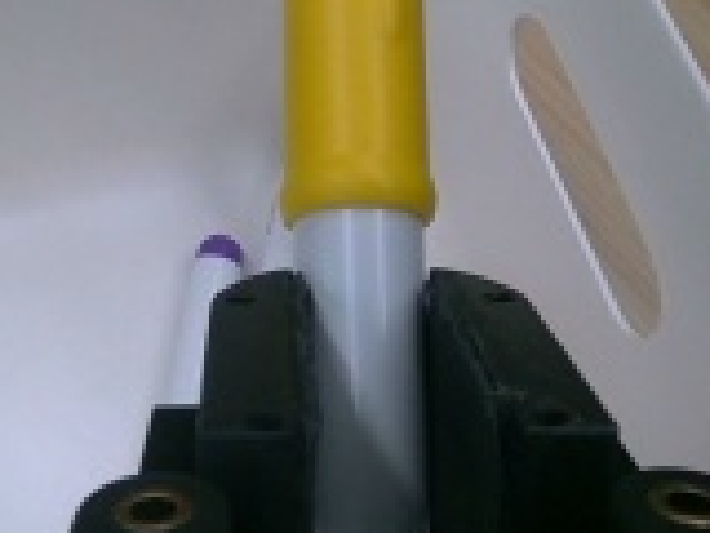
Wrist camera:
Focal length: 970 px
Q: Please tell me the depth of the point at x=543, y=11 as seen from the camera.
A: about 22.3 cm
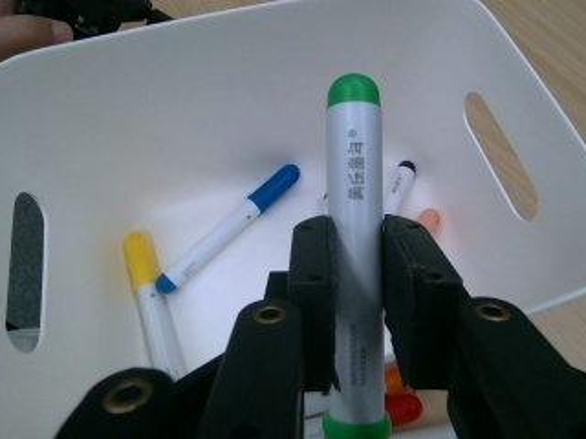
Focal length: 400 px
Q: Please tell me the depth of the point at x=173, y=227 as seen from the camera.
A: about 30.8 cm
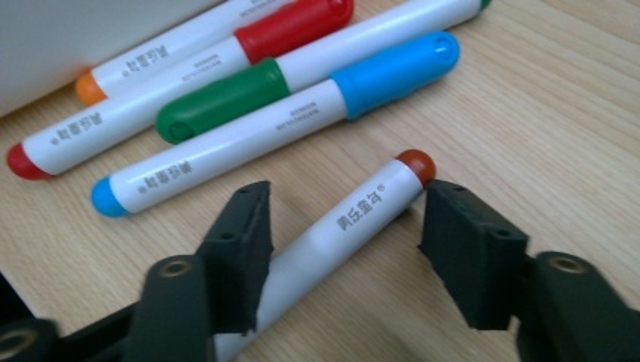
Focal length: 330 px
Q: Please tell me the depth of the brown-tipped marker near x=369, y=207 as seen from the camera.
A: about 10.0 cm
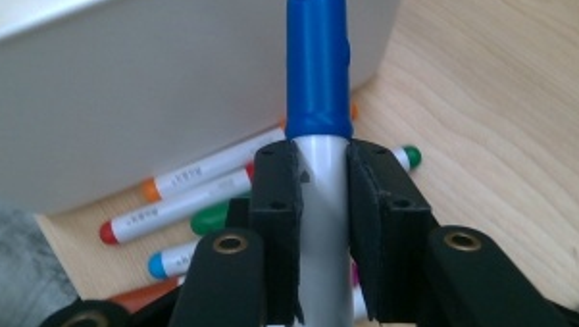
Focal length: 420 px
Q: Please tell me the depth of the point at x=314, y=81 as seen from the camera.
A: about 9.5 cm
